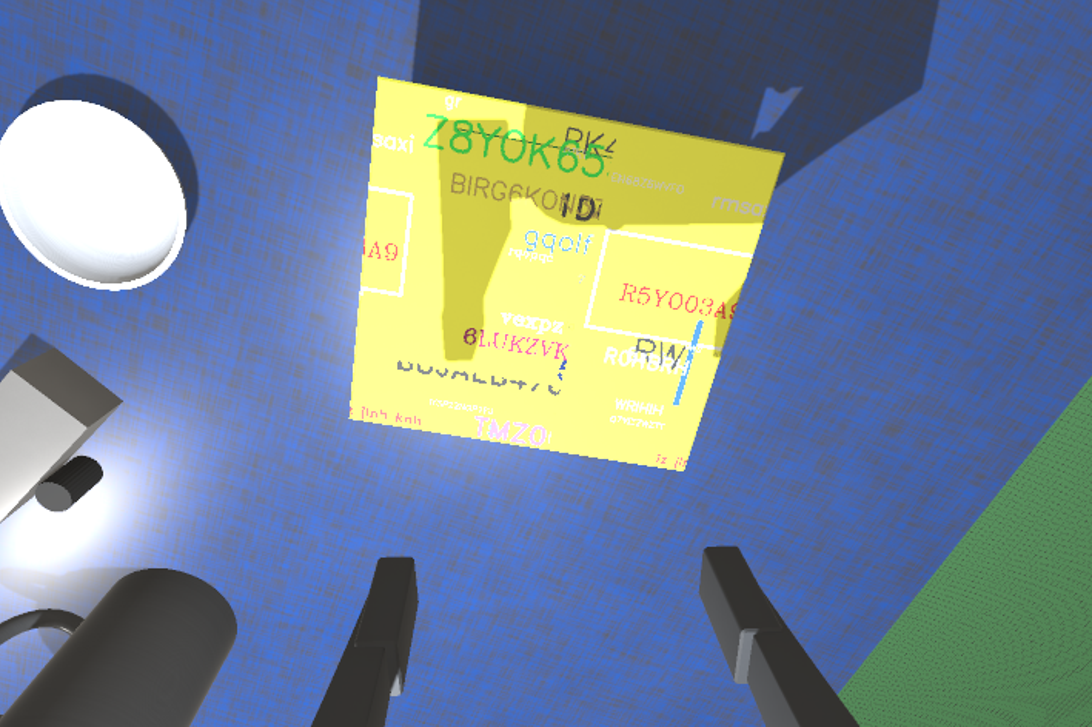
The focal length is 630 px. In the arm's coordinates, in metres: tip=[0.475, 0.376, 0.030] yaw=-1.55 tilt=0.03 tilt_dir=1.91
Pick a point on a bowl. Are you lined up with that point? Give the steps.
Bowl: pixel (91, 194)
Going straight down, the gripper lands at: (546, 418)
Error right in the picture: about -0.205 m
Error up in the picture: about 0.073 m
Picture right, in the arm's axes = (cos(yaw), sin(yaw)) = (cos(-1.55), sin(-1.55)) = (0.021, -1.000)
Picture up, in the arm's axes = (-sin(yaw), cos(yaw)) = (1.000, 0.021)
Move = error right * picture right + error up * picture up = -0.205 * (0.021, -1.000) + 0.073 * (1.000, 0.021) = (0.069, 0.207) m
Goal = tip + move = (0.475, 0.376) + (0.069, 0.207) = (0.544, 0.583) m
Length of the move = sqrt(0.069^2 + 0.207^2) = 0.218 m
Lined up (within 0.02 m)? 0.218 >= 0.02, so no
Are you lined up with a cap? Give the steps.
Cap: pixel (68, 484)
Going straight down, the gripper lands at: (546, 418)
Error right in the picture: about -0.244 m
Error up in the picture: about -0.069 m
Picture right, in the arm's axes = (cos(yaw), sin(yaw)) = (cos(-1.55), sin(-1.55)) = (0.021, -1.000)
Picture up, in the arm's axes = (-sin(yaw), cos(yaw)) = (1.000, 0.021)
Move = error right * picture right + error up * picture up = -0.244 * (0.021, -1.000) + (-0.069) * (1.000, 0.021) = (-0.074, 0.243) m
Goal = tip + move = (0.475, 0.376) + (-0.074, 0.243) = (0.401, 0.619) m
Length of the move = sqrt((-0.074)^2 + 0.243^2) = 0.254 m
Lined up (within 0.02 m)? 0.254 >= 0.02, so no
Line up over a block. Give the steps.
Block: pixel (20, 436)
Going straight down, the gripper lands at: (546, 418)
Error right in the picture: about -0.254 m
Error up in the picture: about -0.038 m
Picture right, in the arm's axes = (cos(yaw), sin(yaw)) = (cos(-1.55), sin(-1.55)) = (0.021, -1.000)
Picture up, in the arm's axes = (-sin(yaw), cos(yaw)) = (1.000, 0.021)
Move = error right * picture right + error up * picture up = -0.254 * (0.021, -1.000) + (-0.038) * (1.000, 0.021) = (-0.043, 0.253) m
Goal = tip + move = (0.475, 0.376) + (-0.043, 0.253) = (0.432, 0.629) m
Length of the move = sqrt((-0.043)^2 + 0.253^2) = 0.257 m
Lined up before the move (within 0.02 m)? 0.257 >= 0.02, so no
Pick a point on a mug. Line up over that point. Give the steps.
Mug: pixel (111, 658)
Going straight down, the gripper lands at: (546, 418)
Error right in the picture: about -0.217 m
Error up in the picture: about -0.145 m
Picture right, in the arm's axes = (cos(yaw), sin(yaw)) = (cos(-1.55), sin(-1.55)) = (0.021, -1.000)
Picture up, in the arm's axes = (-sin(yaw), cos(yaw)) = (1.000, 0.021)
Move = error right * picture right + error up * picture up = -0.217 * (0.021, -1.000) + (-0.145) * (1.000, 0.021) = (-0.150, 0.214) m
Goal = tip + move = (0.475, 0.376) + (-0.150, 0.214) = (0.325, 0.590) m
Length of the move = sqrt((-0.150)^2 + 0.214^2) = 0.261 m
Lined up before the move (within 0.02 m)? 0.261 >= 0.02, so no
